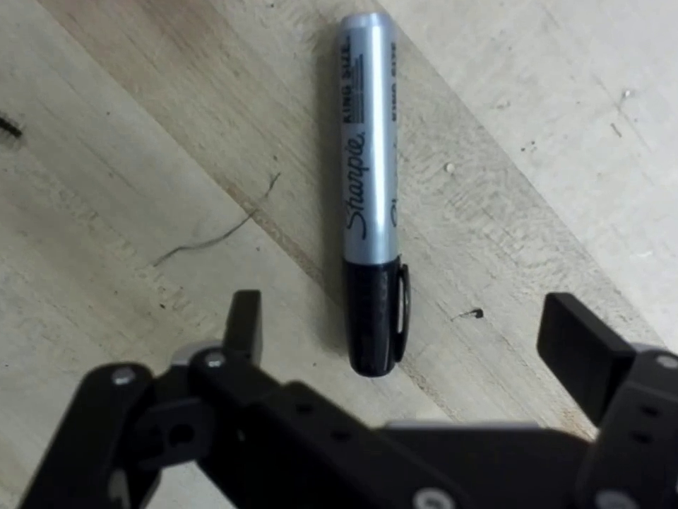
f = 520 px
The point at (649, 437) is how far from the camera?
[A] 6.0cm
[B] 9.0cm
B
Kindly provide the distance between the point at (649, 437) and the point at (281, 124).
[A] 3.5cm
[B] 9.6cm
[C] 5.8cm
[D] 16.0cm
D
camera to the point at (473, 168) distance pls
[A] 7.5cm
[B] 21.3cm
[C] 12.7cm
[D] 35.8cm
B
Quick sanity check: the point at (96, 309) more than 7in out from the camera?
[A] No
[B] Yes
B
